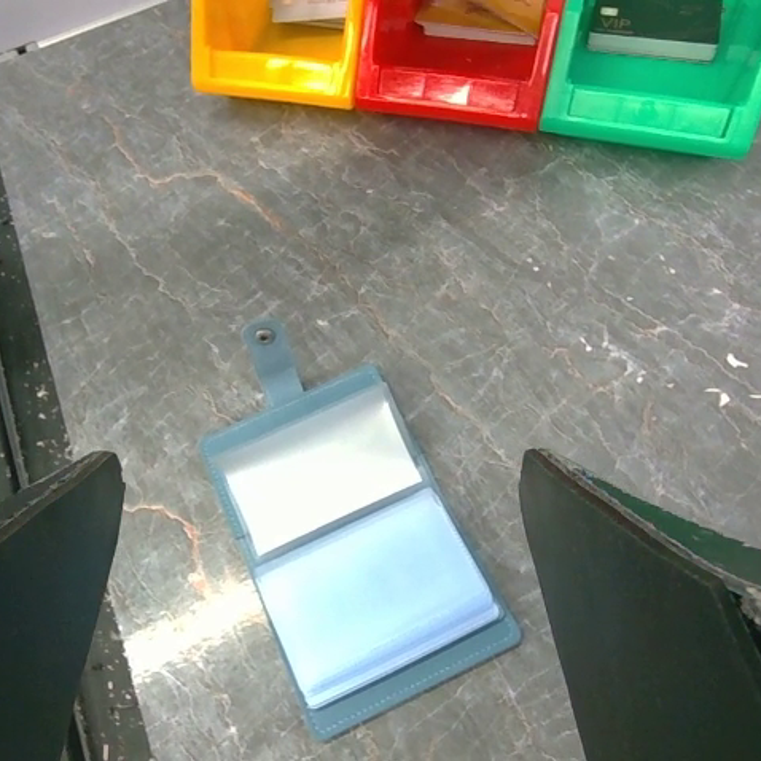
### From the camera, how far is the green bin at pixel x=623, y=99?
40.7cm

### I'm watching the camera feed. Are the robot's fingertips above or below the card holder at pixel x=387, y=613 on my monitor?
above

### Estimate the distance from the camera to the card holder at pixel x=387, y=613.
31.3cm

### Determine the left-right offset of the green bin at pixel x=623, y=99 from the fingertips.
right 17.8cm

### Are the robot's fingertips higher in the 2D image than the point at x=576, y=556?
yes

